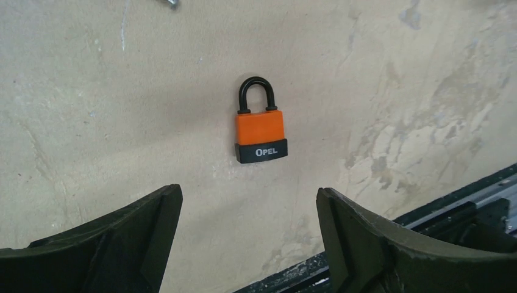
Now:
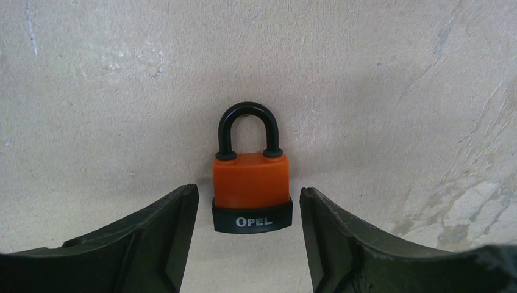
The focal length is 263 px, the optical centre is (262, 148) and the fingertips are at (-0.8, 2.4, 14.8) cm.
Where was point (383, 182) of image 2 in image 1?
[334, 129]
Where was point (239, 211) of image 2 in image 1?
[257, 145]
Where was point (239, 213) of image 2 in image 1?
[257, 146]
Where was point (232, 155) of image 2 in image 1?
[248, 110]
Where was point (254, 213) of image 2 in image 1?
[266, 146]
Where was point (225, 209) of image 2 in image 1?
[247, 145]
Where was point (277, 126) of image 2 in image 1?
[273, 90]
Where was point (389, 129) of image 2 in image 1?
[332, 93]
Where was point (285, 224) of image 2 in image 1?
[285, 154]
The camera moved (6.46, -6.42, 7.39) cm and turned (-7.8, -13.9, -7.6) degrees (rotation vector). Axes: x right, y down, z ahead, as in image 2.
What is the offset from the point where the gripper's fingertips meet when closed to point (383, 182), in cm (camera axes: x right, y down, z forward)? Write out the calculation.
In image 1: (334, 129)
Lens distortion: small
Without the rotation = (334, 129) rotated by (7.8, 13.9, 7.6) degrees = (416, 104)
Shift in y = 104 - 182 = -78 px
Pixels from centre = 104 - 148 = -44 px
Depth = (focal length · move down - pixels from centre · move ahead) / shift = (263 · (-6.42) - (-44) · 7.39) / (-78) = (-1688.46 - (-325.16)) / (-78) = -1363.3 / (-78) = 17.5 cm
Right of the camera = (x - centre x) · depth / focal length = (383 - 262) · 17.5 / 263 = 8.1 cm
Down from the camera = (y - centre y) · depth / focal length = (182 - 148) · 17.5 / 263 = 2.3 cm
From the fingertips = (right, down, depth) - fingertips = (8.1, 2.3, 17.5) - (-0.8, 2.4, 14.8) = (8.9, -0.1, 2.7) cm
Is that point where the fingertips would close? no
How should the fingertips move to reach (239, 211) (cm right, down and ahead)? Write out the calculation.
In image 1: (257, 145)
Lens distortion: small
Without the rotation = (257, 145) rotated by (7.8, 13.9, 7.6) degrees = (325, 112)
Shift in y = 112 - 211 = -99 px
Pixels from centre = 112 - 148 = -36 px
Depth = (focal length · move down - pixels from centre · move ahead) / shift = (263 · (-6.42) - (-36) · 7.39) / (-99) = (-1688.46 - (-266.04)) / (-99) = -1422.42 / (-99) = 14.4 cm
Right of the camera = (x - centre x) · depth / focal length = (239 - 262) · 14.4 / 263 = -1.3 cm
Down from the camera = (y - centre y) · depth / focal length = (211 - 148) · 14.4 / 263 = 3.4 cm
From the fingertips = (right, down, depth) - fingertips = (-1.3, 3.4, 14.4) - (-0.8, 2.4, 14.8) = (-0.5, 1.0, -0.4) cm
Is that point where the fingertips would close? yes
